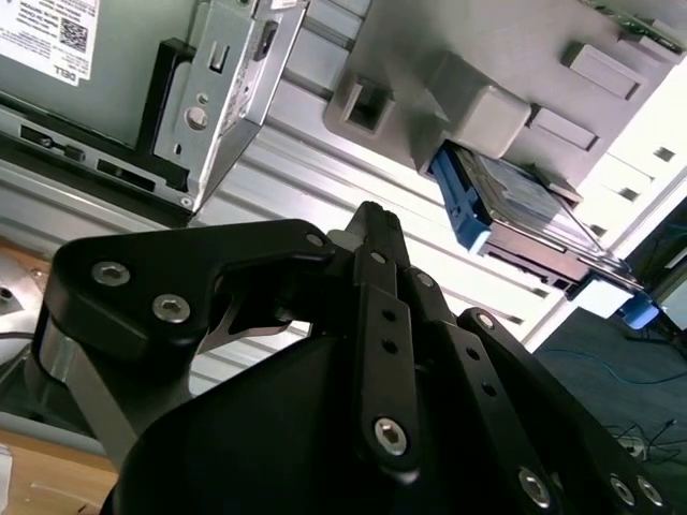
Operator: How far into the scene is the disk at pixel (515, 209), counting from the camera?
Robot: Its depth is about 237mm.
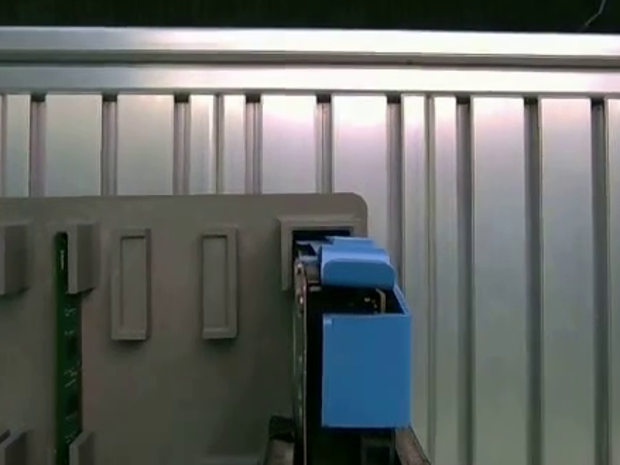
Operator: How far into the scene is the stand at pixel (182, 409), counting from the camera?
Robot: Its depth is about 304mm.
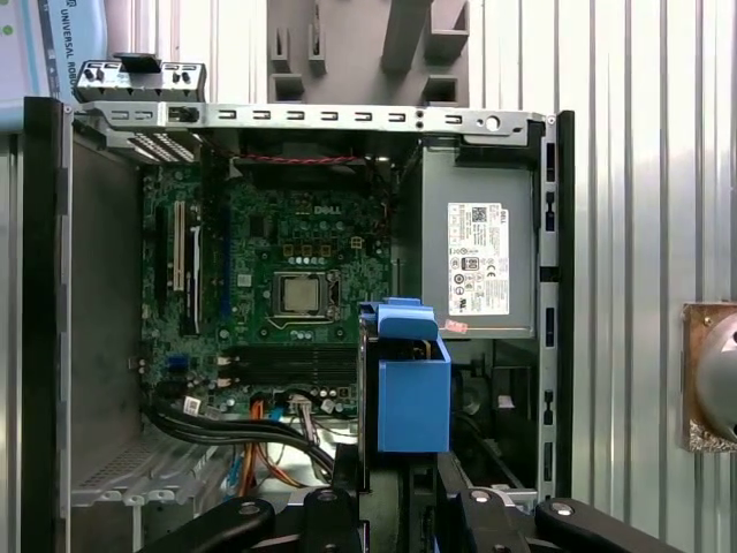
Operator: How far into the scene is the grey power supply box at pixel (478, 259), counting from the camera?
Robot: Its depth is about 315mm.
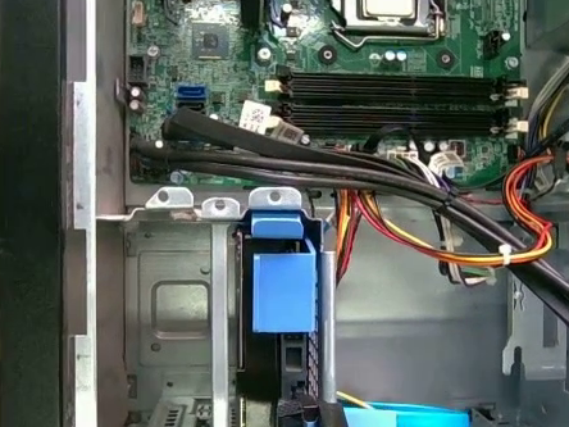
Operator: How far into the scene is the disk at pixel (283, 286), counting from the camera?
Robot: Its depth is about 166mm.
